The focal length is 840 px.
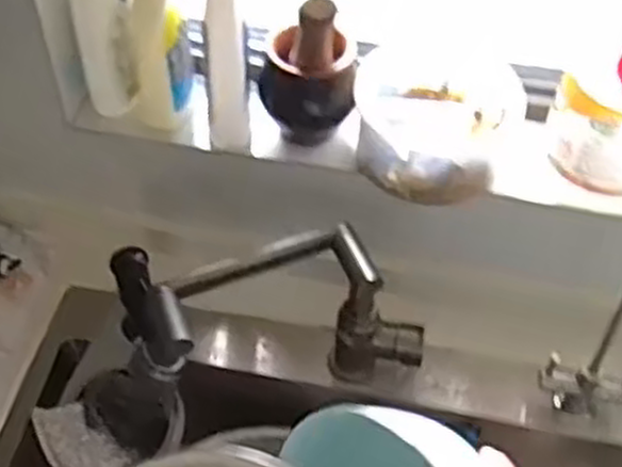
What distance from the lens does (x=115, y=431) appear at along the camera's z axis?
2.734 feet

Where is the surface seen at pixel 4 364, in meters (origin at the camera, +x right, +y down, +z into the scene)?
(-0.314, 0.134, 0.842)

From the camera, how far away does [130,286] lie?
0.825 metres

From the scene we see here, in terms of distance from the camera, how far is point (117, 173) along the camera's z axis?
89.1 cm

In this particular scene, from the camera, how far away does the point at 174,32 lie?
76.6cm

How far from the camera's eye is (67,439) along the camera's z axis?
800mm

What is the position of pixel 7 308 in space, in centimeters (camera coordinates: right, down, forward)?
(-32.2, 8.0, 87.1)

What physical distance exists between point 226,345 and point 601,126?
613 mm

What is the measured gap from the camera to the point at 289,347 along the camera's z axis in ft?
3.751

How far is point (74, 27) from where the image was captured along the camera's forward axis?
760 millimetres

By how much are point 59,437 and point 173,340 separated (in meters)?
0.185

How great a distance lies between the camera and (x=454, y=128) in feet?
2.593

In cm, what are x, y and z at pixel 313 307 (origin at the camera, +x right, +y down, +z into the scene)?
(0.1, 8.4, 95.4)

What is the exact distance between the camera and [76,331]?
873 millimetres
